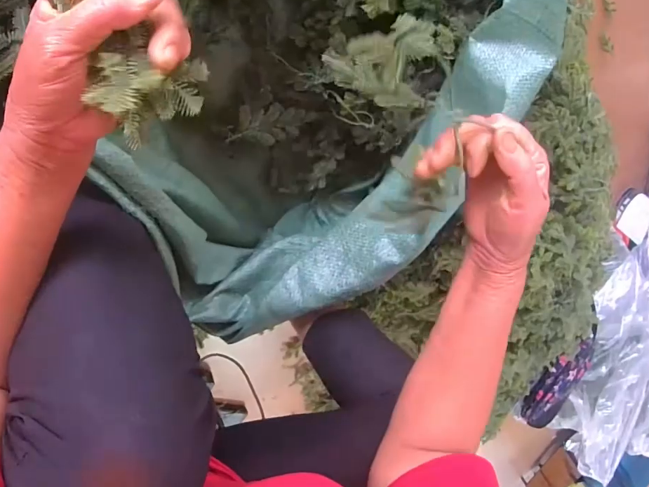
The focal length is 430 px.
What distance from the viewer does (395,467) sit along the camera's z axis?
0.345m

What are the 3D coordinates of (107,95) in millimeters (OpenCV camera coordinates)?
(-90, -66, 161)

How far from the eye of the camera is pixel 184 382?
0.712ft

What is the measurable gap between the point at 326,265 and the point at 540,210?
303 millimetres

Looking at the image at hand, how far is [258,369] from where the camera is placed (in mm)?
883

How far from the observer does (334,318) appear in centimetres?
56.6

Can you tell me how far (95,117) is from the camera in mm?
202

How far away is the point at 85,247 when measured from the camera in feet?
0.891

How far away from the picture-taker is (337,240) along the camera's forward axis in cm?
53.8

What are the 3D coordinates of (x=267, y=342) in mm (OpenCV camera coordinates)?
(-113, 200, 856)

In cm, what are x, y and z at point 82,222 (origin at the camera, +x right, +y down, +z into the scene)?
(-18.1, -1.8, 28.8)

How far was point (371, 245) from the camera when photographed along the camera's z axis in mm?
514

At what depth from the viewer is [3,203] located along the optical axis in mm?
187
